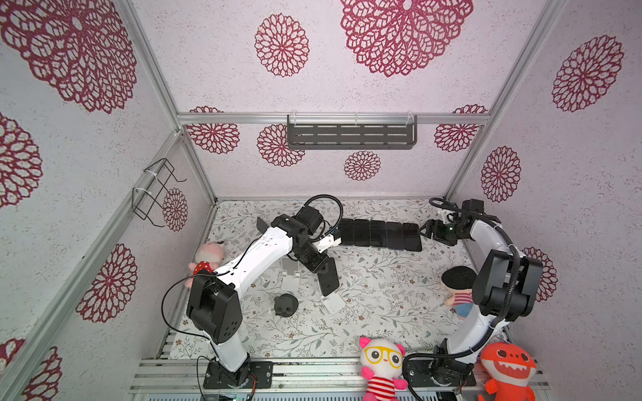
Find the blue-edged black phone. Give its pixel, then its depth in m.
(395, 234), 1.104 m
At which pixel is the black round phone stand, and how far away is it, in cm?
(287, 305), 85.1 cm
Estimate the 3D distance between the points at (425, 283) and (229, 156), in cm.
96.8
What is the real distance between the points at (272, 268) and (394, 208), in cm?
63.9
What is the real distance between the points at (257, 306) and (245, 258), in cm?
45.7
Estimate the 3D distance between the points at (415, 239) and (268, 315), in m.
0.683
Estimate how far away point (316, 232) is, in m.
1.112
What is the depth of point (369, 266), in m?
1.002
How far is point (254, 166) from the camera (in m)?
1.134
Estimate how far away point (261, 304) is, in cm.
90.1
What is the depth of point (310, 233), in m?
0.700
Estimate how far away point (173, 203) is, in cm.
96.0
